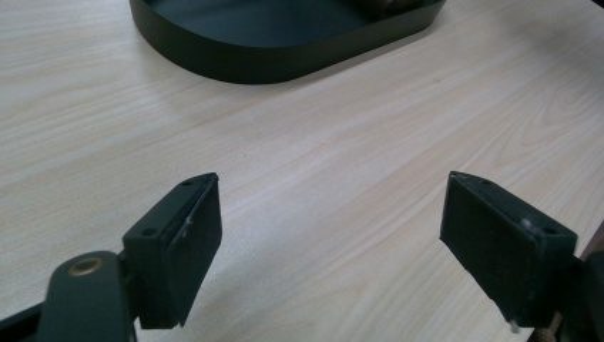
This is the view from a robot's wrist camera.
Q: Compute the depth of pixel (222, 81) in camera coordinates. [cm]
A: 19.4 centimeters.
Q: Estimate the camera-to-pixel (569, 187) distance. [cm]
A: 21.8 centimeters.
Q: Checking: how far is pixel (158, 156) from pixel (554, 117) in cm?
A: 31.0 centimeters.
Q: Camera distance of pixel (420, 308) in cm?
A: 14.7 centimeters.
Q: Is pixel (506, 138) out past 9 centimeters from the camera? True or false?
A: True.
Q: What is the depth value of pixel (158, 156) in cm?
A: 15.7 centimeters.
